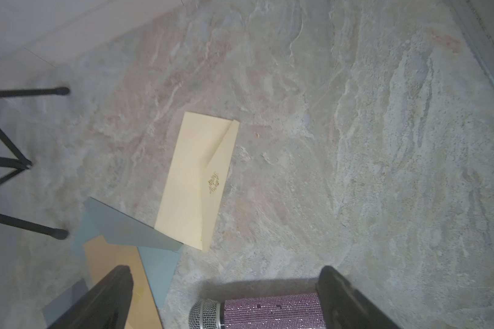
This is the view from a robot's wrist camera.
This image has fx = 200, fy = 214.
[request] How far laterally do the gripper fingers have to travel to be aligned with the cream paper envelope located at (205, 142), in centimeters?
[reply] 3.4 left
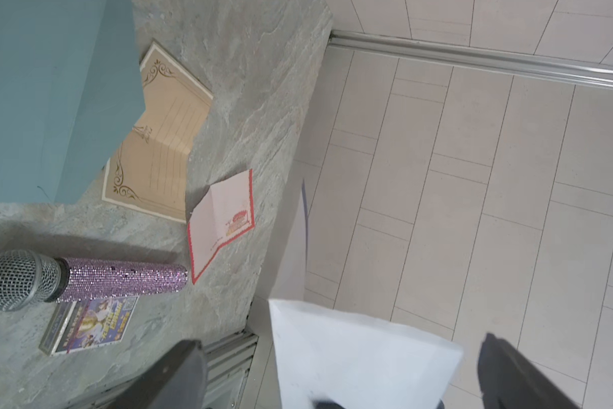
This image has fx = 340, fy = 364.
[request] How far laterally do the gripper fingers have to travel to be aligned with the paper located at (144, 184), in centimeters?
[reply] 24.0 left
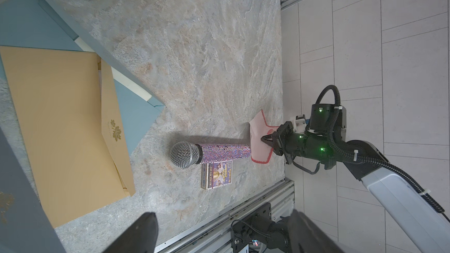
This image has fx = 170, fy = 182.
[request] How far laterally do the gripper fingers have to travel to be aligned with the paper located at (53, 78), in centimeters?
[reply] 22.4 left
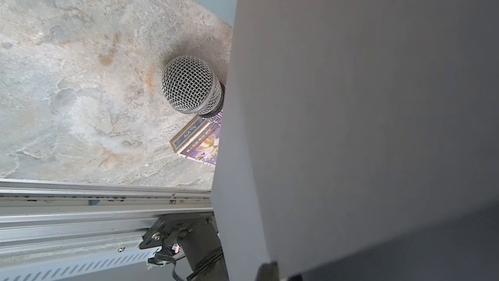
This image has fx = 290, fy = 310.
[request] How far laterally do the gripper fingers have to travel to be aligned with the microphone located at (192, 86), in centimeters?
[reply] 7.9 left
